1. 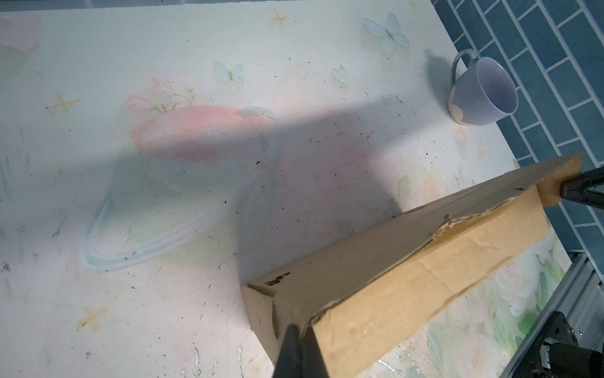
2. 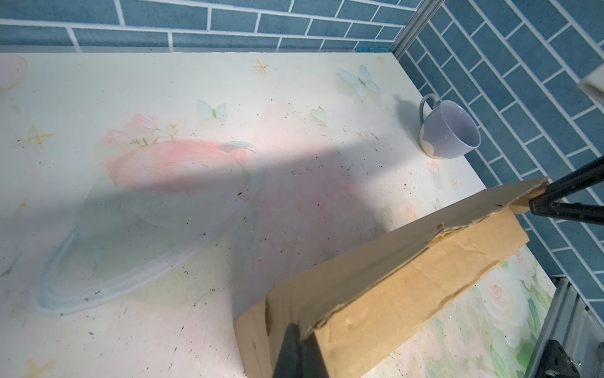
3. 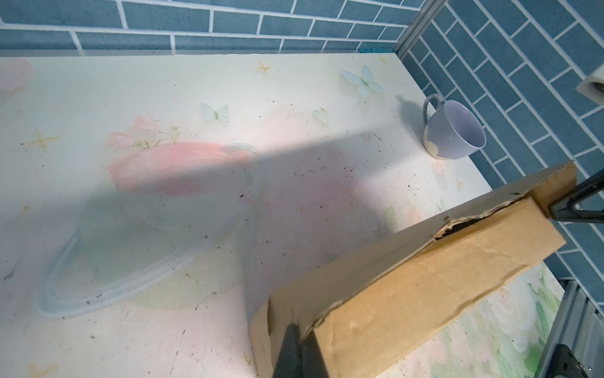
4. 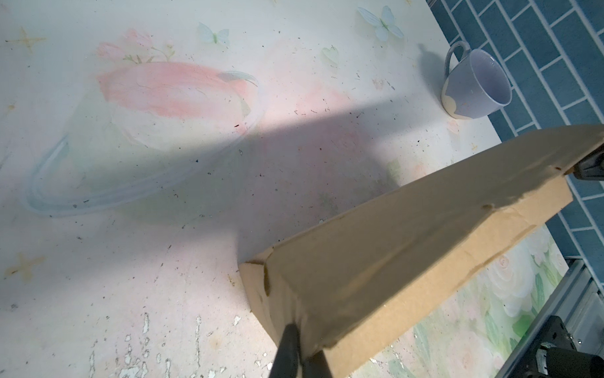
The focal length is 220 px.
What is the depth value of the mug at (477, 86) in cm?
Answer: approximately 42.5 cm
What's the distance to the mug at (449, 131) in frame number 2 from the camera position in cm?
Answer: approximately 46.4 cm
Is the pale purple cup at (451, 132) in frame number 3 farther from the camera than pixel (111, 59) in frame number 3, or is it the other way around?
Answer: the pale purple cup at (451, 132) in frame number 3
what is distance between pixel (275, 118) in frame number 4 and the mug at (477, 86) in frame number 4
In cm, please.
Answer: approximately 38.0 cm
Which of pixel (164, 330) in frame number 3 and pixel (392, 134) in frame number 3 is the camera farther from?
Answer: pixel (392, 134) in frame number 3
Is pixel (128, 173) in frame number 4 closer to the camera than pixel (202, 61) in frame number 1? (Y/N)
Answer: Y
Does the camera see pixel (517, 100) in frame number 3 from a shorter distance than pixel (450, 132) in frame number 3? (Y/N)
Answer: N
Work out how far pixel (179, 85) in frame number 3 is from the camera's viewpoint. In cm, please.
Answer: approximately 34.7 cm
